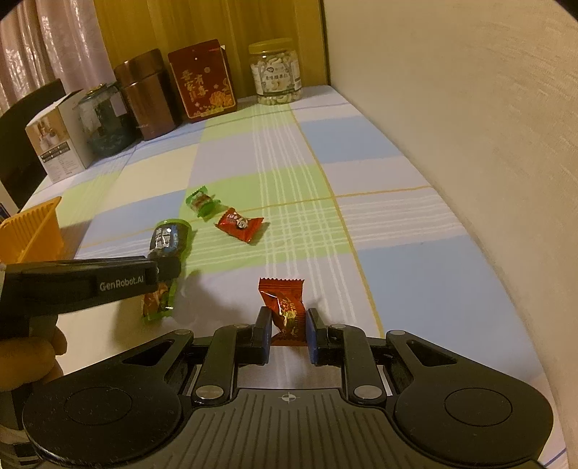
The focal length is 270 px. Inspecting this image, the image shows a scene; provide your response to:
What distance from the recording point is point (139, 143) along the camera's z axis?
50.6 cm

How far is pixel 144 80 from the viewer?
1.350 ft

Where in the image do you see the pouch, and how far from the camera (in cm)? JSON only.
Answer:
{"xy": [168, 238], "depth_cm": 24.6}

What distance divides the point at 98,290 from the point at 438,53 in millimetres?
334

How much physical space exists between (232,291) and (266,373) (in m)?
0.076

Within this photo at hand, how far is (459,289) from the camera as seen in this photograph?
185 millimetres

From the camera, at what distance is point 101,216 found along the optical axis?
33.4 centimetres

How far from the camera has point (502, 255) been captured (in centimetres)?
17.9

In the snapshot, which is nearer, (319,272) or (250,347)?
(250,347)

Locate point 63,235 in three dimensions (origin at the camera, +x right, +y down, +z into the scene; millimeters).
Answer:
(-370, -22, 326)

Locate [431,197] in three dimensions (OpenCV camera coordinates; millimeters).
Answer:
(154, -56, 260)

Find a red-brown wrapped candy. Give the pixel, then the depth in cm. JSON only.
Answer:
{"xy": [285, 307], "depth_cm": 14.3}

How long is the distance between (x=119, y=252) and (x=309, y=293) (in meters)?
0.226

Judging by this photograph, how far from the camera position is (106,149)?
1.576ft

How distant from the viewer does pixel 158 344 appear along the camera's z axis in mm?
77

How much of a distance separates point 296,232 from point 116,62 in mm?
617

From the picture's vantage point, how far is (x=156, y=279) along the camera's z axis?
0.165 meters

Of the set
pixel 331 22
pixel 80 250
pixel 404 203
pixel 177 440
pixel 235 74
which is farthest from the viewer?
pixel 235 74

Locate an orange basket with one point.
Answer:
(34, 231)
